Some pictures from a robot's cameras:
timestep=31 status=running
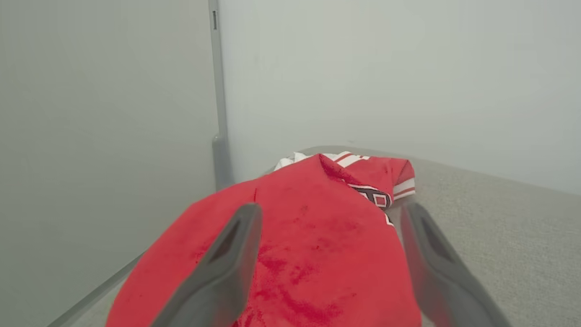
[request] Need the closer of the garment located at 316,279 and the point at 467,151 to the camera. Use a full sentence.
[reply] Of the point at 467,151 and the garment located at 316,279, the one nearer the lens is the garment located at 316,279.
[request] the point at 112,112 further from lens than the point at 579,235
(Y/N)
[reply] Y.
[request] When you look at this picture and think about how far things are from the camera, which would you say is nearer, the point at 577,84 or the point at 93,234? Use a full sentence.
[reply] Comparing the point at 577,84 with the point at 93,234, the nearer to the camera is the point at 577,84.
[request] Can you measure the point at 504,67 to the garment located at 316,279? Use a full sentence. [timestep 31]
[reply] The direct distance between the point at 504,67 and the garment located at 316,279 works out to 52.4 cm.
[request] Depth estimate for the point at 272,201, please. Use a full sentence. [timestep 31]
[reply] The point at 272,201 is at a depth of 29.4 cm.
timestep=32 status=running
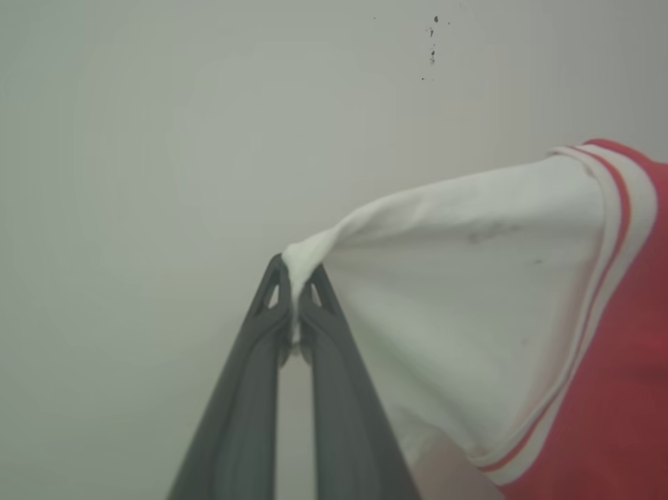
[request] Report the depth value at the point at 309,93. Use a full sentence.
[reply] The range from the camera to the point at 309,93 is 36.4 cm.
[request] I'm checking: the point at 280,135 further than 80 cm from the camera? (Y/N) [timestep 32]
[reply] N.
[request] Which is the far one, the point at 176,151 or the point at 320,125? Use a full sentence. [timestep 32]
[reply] Of the point at 176,151 and the point at 320,125, the one with the larger depth is the point at 320,125.
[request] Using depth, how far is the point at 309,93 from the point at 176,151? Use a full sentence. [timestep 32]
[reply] The Euclidean distance from the point at 309,93 to the point at 176,151 measures 15.5 cm.
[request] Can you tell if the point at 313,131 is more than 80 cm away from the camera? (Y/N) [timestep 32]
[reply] N.
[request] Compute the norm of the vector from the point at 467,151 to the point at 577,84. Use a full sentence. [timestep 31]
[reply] A string stretched from the point at 467,151 to the point at 577,84 would measure 20.7 cm.
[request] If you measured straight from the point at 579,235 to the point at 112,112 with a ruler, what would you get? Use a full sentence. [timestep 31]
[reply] The straight-line distance between the point at 579,235 and the point at 112,112 is 71.5 cm.
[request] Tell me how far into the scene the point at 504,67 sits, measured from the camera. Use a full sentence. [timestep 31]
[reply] From where the picture was taken, the point at 504,67 is about 56.2 cm away.
